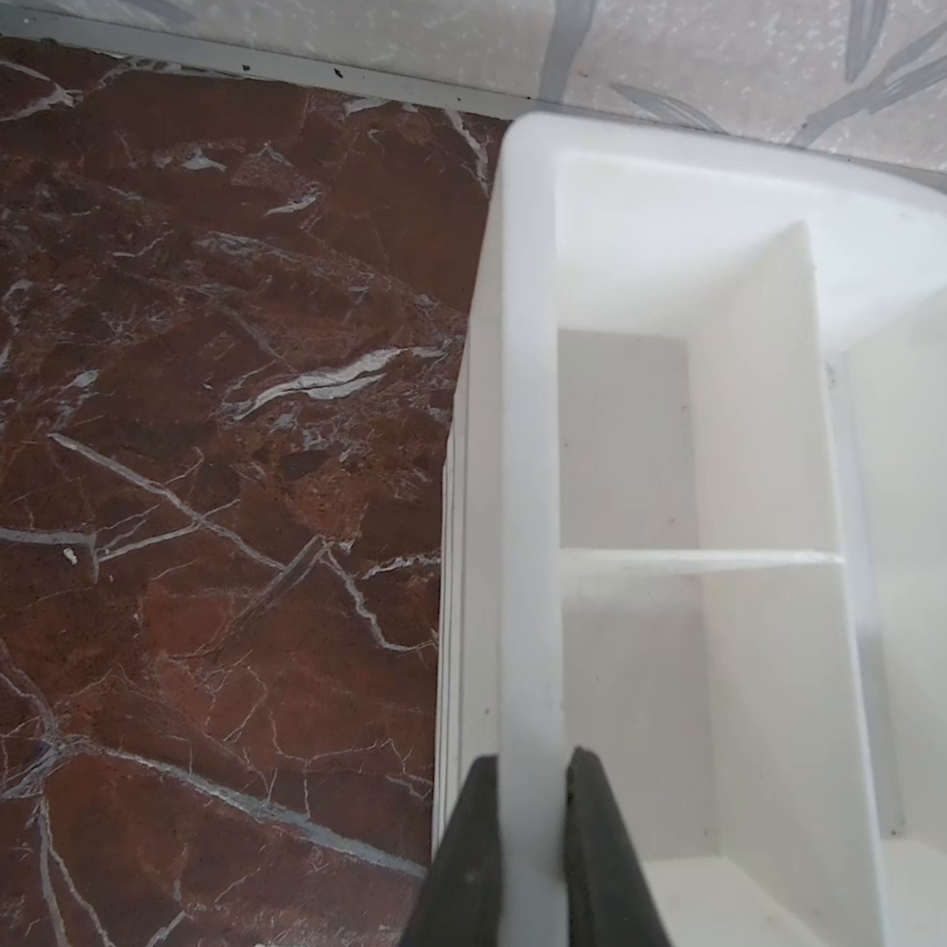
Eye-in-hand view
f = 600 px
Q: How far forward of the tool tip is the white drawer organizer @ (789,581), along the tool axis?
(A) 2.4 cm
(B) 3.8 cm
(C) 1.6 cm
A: B
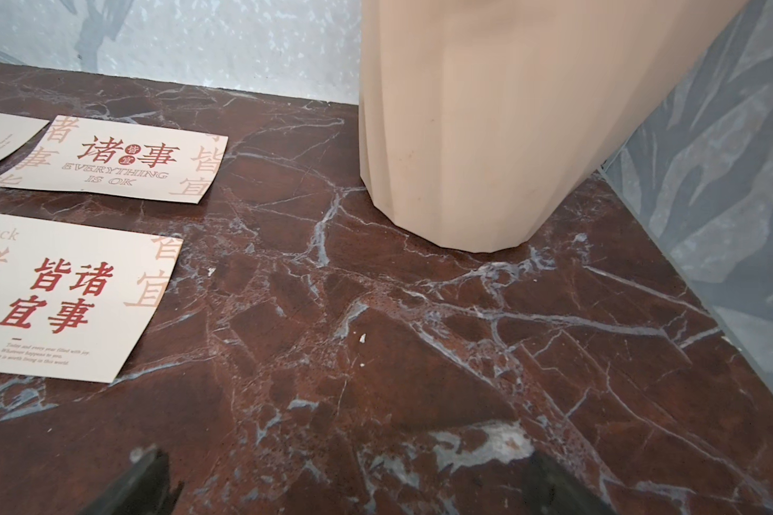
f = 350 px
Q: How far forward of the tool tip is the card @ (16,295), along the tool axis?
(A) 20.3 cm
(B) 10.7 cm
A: B
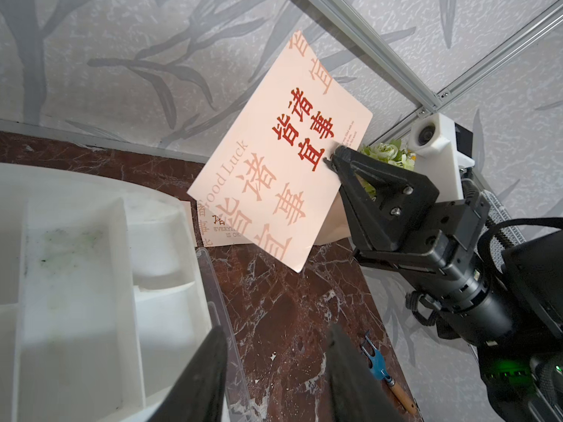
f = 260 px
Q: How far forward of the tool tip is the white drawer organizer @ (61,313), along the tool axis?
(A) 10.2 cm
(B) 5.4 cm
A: B
